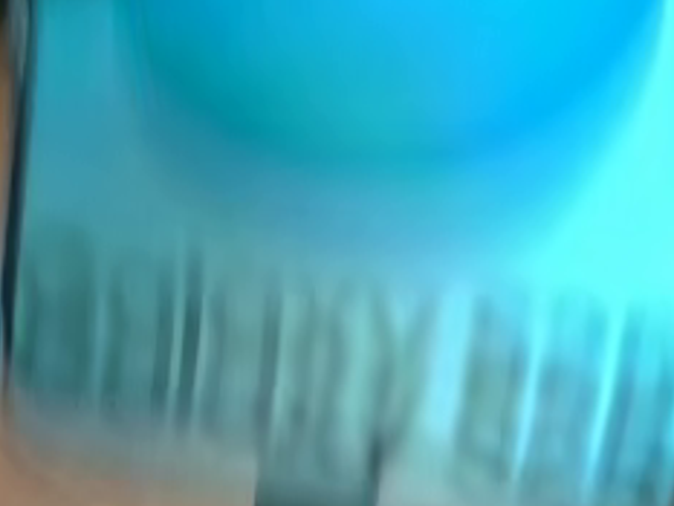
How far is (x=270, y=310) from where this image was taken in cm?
8.6

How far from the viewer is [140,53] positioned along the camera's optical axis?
87 mm

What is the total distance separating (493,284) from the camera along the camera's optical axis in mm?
82

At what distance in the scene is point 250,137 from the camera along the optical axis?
0.281 feet

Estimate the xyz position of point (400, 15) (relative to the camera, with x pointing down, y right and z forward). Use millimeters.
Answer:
(-21, 5, 82)

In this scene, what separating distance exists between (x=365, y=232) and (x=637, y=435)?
2.9cm

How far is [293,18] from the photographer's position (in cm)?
8.4

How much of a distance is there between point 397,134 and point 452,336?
1.8cm

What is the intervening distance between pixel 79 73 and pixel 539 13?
4.2 cm

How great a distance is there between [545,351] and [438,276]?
11mm

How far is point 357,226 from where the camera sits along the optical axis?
0.08 meters

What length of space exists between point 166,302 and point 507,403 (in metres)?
0.03

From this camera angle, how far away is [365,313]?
8.4 centimetres

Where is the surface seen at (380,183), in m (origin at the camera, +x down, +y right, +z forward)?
(-0.006, 0.004, 0.083)

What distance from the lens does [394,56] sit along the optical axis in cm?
8.2

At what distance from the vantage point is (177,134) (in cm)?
8.7

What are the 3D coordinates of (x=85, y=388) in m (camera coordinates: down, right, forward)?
(0.013, -0.025, 0.091)

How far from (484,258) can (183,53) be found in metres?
0.03
